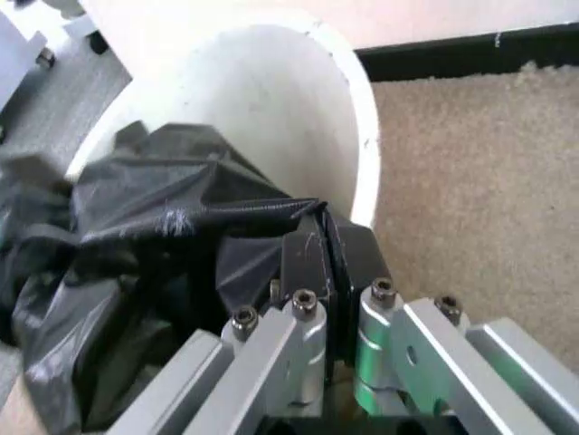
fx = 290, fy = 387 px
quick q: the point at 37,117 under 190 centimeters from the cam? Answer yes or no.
Yes

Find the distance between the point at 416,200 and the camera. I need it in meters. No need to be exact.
0.42 meters

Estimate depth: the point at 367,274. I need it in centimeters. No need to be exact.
9 centimeters

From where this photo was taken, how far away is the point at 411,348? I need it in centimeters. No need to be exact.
8 centimeters

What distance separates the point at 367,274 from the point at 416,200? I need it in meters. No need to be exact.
0.36 meters

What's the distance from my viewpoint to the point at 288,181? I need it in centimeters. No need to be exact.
34 centimeters

